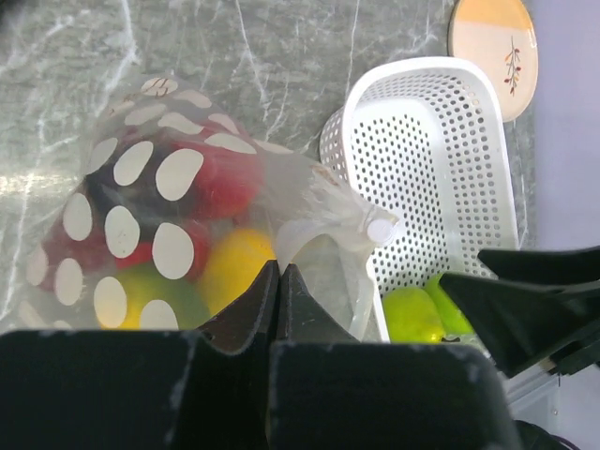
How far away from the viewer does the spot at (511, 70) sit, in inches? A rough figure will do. About 23 inches
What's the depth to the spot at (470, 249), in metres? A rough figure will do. About 0.51 metres
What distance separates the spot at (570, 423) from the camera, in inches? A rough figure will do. About 27 inches
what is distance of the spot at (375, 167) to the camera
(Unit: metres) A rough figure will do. About 0.46 metres
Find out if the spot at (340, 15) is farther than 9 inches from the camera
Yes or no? Yes
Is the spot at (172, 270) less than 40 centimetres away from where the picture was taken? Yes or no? Yes
